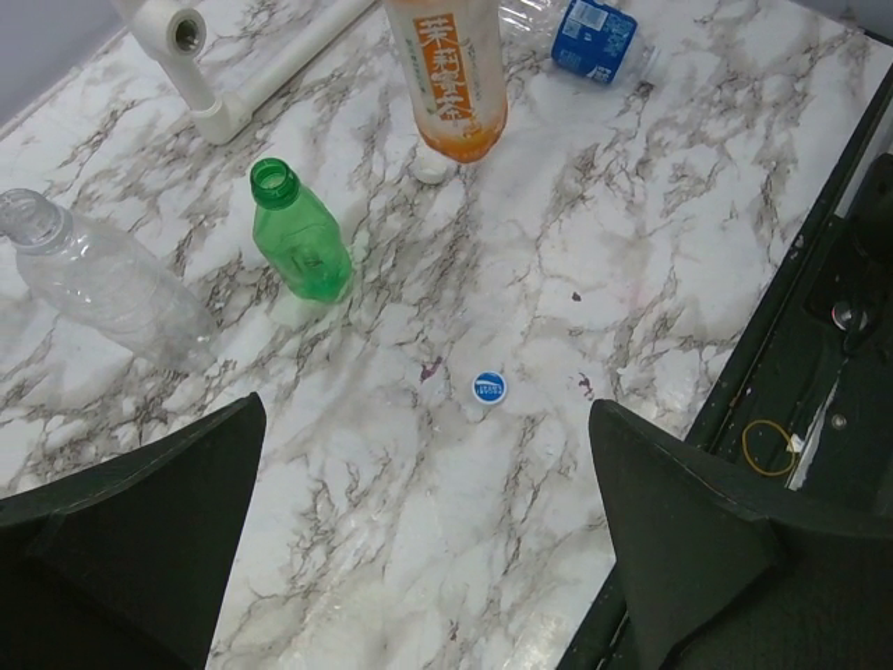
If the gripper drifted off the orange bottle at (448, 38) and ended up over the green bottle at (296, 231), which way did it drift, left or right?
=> Left.
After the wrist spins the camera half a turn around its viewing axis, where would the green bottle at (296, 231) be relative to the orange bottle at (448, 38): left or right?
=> Right.
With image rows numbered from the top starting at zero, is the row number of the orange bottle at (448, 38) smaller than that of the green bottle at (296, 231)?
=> Yes.
